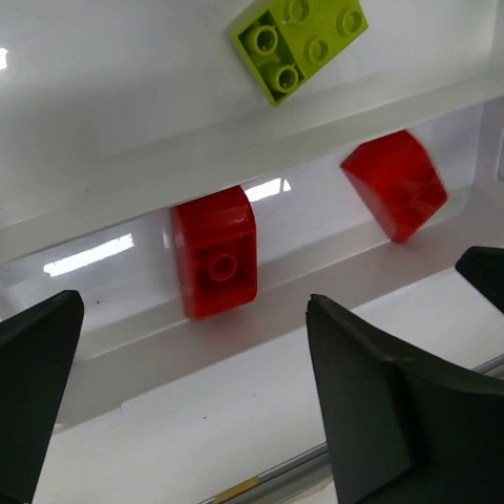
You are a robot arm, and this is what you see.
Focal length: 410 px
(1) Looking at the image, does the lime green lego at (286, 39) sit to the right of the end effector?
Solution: yes
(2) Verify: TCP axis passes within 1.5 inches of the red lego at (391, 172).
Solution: no
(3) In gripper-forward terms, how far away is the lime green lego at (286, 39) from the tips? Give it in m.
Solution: That'd be 0.073 metres.
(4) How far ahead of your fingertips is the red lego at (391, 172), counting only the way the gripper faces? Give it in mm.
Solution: About 71 millimetres along the axis.
